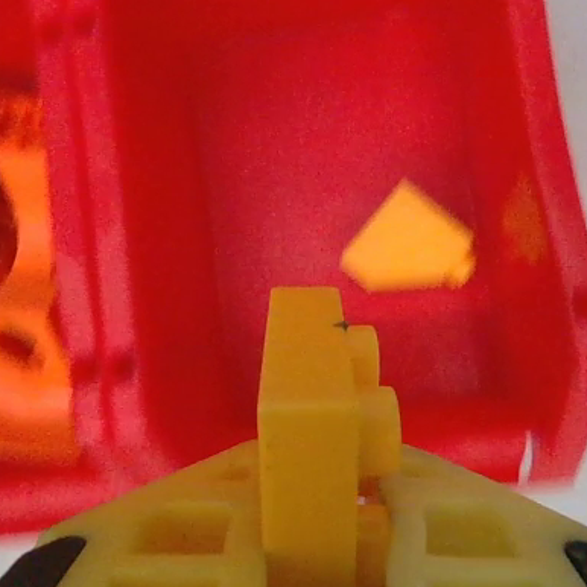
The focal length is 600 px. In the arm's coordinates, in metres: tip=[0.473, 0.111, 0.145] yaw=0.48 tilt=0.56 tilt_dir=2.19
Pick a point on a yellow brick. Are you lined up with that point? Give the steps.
Yellow brick: at (306, 382)
Where the gripper would land: (323, 473)
Error right in the image ≈ 0.001 m
Error up in the image ≈ 0.019 m
Image right, in the arm's axes = (cos(yaw), sin(yaw)) = (cos(0.48), sin(0.48)) = (0.887, 0.462)
Image up, in the arm's axes = (-sin(yaw), cos(yaw)) = (-0.462, 0.887)
Move = error right × image right + error up × image up = 0.001 × (0.887, 0.462) + 0.019 × (-0.462, 0.887) = (-0.008, 0.017) m
Goal = tip + move = (0.473, 0.111) + (-0.008, 0.017) = (0.465, 0.128) m
Distance to move = √((-0.008)² + 0.017²) = 0.019 m
Lined up (within 0.02 m)? 0.019 < 0.02, so yes
